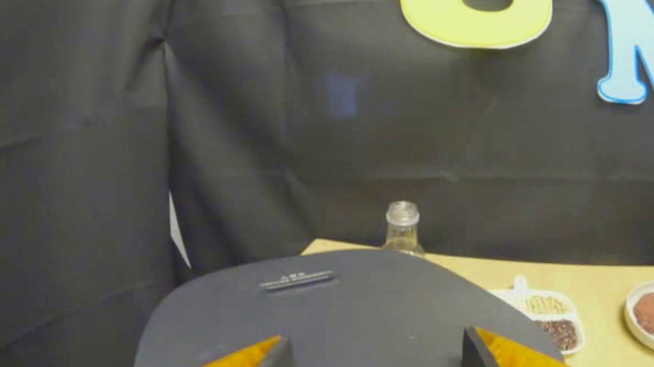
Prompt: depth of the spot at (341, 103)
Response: I'd say 680 millimeters.

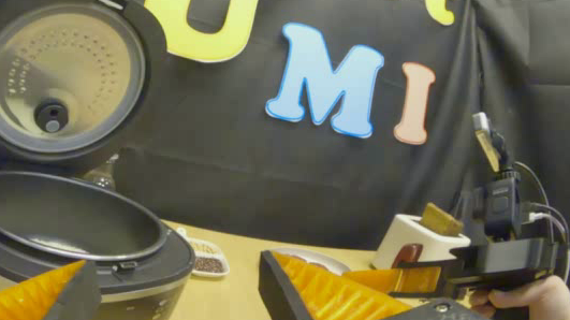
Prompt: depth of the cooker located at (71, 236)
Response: I'd say 362 millimeters.

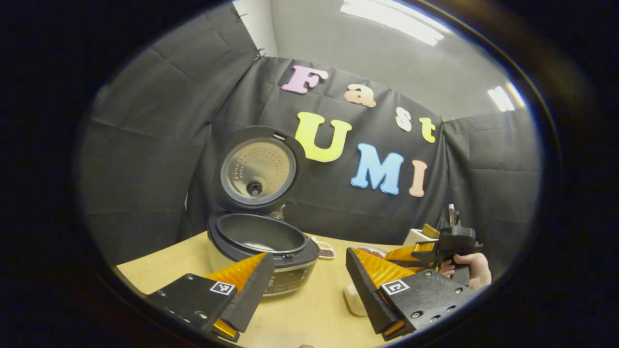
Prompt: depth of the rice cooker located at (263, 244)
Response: I'd say 388 millimeters.

